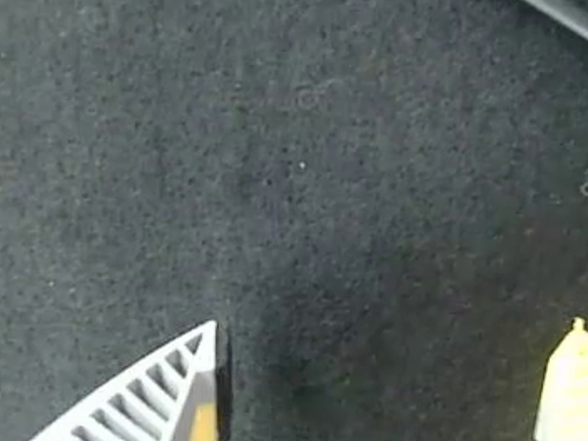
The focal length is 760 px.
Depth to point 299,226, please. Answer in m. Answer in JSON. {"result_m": 0.128}
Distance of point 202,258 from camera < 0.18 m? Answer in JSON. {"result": true}
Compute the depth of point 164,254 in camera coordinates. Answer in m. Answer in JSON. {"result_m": 0.132}
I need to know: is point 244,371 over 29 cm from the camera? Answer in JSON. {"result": false}
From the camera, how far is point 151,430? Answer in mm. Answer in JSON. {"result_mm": 100}
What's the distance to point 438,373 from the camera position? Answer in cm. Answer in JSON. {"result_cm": 12.5}
